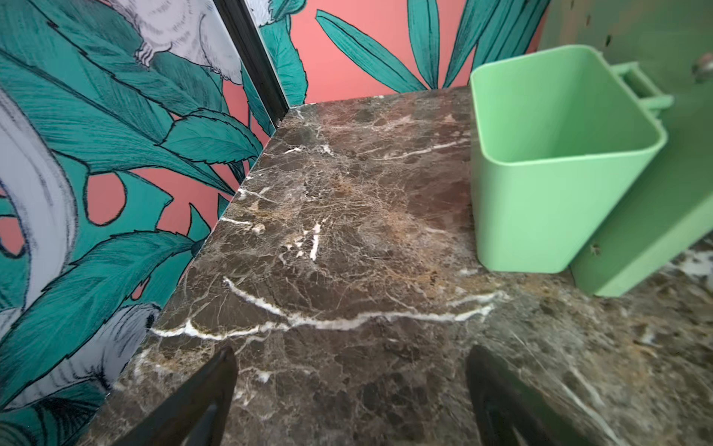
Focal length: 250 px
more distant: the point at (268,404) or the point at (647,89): The point at (268,404)
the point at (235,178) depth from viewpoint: 39.0 cm
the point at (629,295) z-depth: 16.3 cm
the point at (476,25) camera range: 32.0 cm
